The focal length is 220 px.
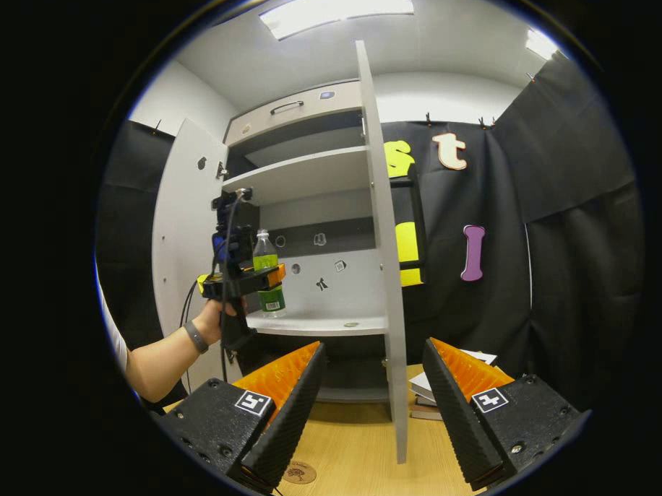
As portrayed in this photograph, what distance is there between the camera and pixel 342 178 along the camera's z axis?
0.635 metres

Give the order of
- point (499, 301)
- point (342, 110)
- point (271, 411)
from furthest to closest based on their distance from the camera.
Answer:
point (499, 301) > point (342, 110) > point (271, 411)

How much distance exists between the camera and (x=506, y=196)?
30.24 inches

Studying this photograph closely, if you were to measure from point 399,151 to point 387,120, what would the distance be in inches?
11.29

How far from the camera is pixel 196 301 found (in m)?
0.489

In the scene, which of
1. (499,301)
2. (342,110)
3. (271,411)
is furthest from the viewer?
(499,301)

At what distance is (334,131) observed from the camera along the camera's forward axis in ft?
1.975

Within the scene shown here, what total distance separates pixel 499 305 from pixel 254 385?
1.086 metres

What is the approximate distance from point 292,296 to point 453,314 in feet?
2.307

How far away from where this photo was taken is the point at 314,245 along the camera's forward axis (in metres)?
0.772

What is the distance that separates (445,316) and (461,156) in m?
0.898

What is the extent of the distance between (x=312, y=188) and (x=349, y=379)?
0.683m

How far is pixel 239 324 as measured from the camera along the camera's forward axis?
1.091ft

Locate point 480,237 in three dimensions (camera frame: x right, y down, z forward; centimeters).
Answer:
(65.9, -7.3, 81.3)

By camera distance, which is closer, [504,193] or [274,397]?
[274,397]

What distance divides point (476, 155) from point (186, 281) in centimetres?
132.3

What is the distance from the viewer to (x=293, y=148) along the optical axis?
70.0cm

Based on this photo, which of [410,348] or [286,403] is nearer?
[286,403]

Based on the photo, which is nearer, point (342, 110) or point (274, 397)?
point (274, 397)

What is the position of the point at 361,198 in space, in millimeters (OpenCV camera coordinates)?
(100, -195, 730)

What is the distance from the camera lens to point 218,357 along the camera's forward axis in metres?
0.484

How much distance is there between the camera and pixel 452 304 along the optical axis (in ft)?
2.728

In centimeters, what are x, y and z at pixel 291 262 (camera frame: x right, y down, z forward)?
(-14.5, 5.7, 79.2)
